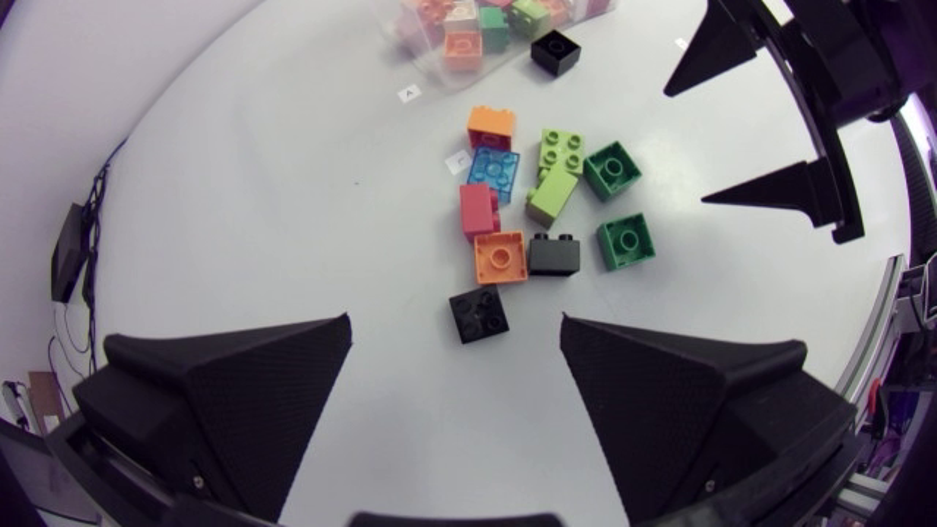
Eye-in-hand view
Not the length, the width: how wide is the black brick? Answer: about 3.1 centimetres
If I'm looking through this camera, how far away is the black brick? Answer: about 20.4 centimetres
